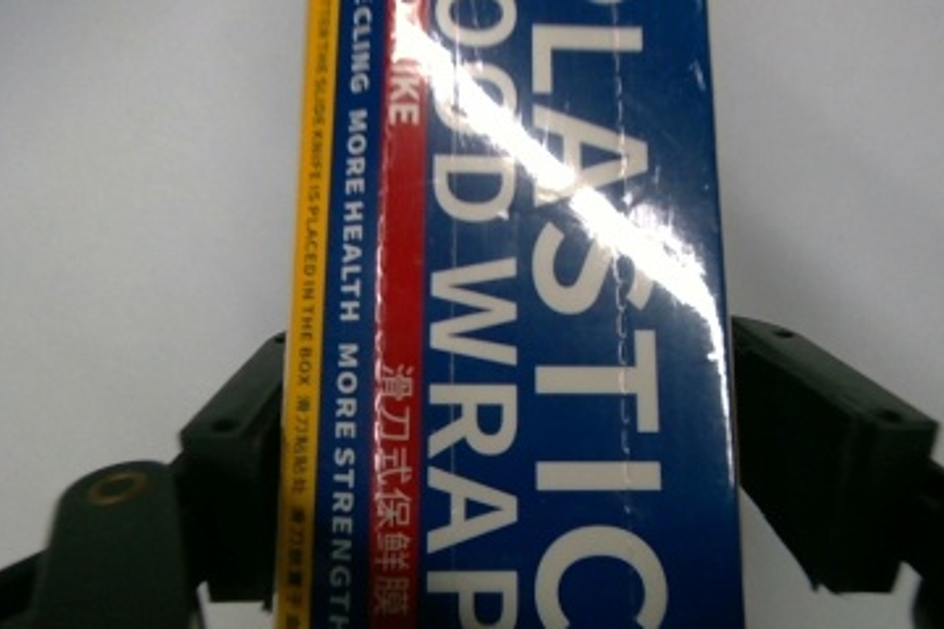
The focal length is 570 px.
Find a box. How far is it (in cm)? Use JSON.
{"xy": [510, 457], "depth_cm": 6.3}
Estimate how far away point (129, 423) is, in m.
0.122
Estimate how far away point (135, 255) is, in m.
0.128
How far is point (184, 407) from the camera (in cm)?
12.3
